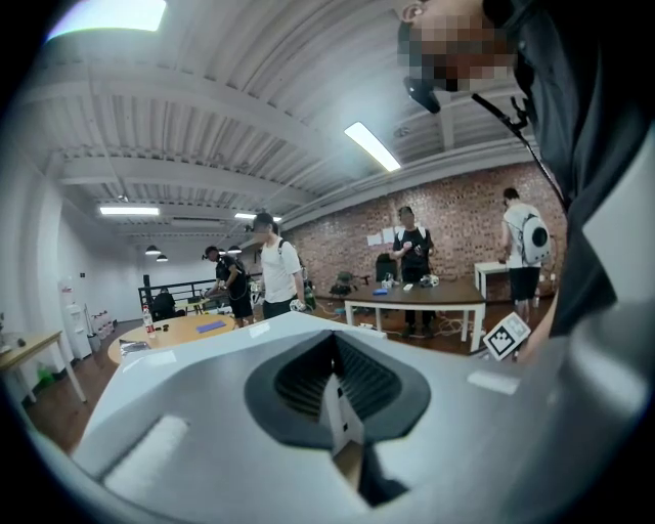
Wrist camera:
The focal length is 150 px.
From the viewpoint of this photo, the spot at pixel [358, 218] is 3.3 m away.
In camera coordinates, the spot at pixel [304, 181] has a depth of 3.2 m.
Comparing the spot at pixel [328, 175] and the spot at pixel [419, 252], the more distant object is the spot at pixel [328, 175].
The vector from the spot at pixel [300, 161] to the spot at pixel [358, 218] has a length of 1.7 m.
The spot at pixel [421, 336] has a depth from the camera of 1.6 m.
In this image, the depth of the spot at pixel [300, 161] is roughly 2.4 m.
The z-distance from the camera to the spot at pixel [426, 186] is 2.4 m.
